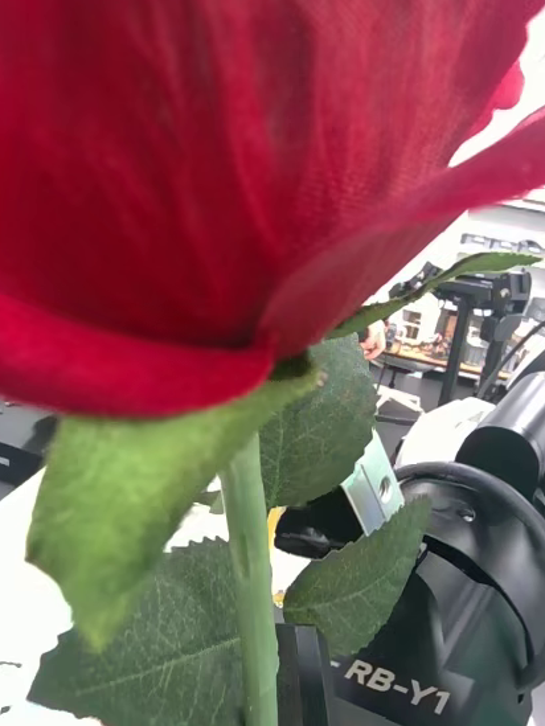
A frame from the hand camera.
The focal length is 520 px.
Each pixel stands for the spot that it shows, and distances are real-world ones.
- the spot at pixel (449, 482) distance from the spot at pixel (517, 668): 71 mm
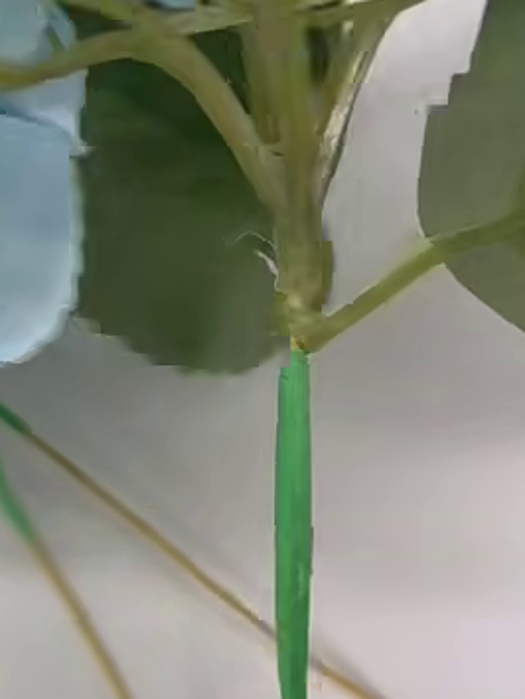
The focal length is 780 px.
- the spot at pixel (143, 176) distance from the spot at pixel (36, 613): 142 mm
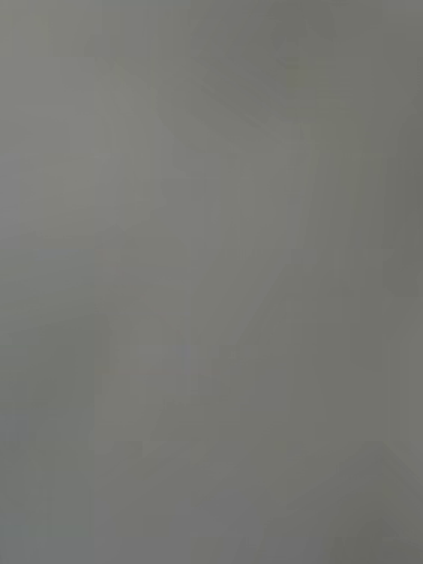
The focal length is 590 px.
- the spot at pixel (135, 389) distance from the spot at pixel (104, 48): 282 mm
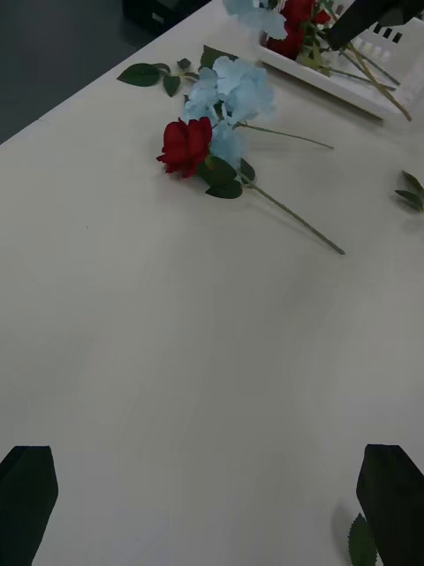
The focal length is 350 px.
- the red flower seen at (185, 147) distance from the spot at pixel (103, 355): 289 mm
